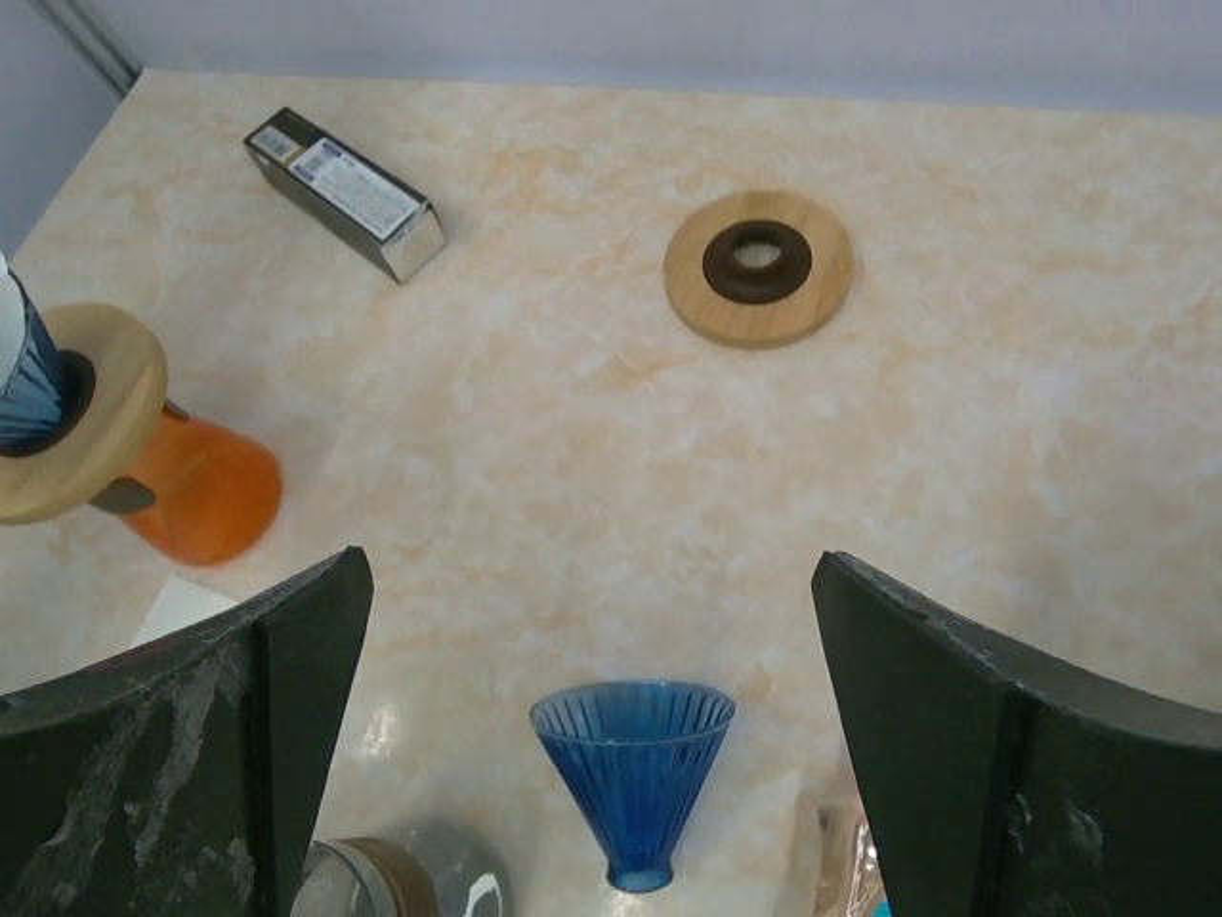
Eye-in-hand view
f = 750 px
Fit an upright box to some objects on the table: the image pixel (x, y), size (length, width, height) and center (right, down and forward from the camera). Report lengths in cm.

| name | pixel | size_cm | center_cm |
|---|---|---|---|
| blue glass cone | [636, 759] | [9.5, 8.5, 8.2] | [0.2, 13.7, 34.3] |
| round wooden coaster | [764, 268] | [11.8, 11.5, 2.0] | [9.4, -12.3, 48.3] |

